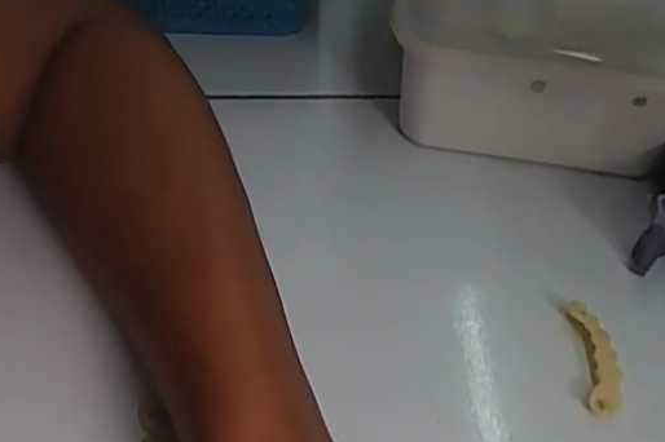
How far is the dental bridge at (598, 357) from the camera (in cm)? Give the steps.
Edges: (577, 300), (605, 417)
Actual size ≈ 5.0 cm
Size in the image = √((605 − 577)² + (417 − 300)²) = 120 px
Focal length ≈ 730 px
Depth = focal length × actual size / size in the image = 730 × 5.0 / 120 = 30.4 cm
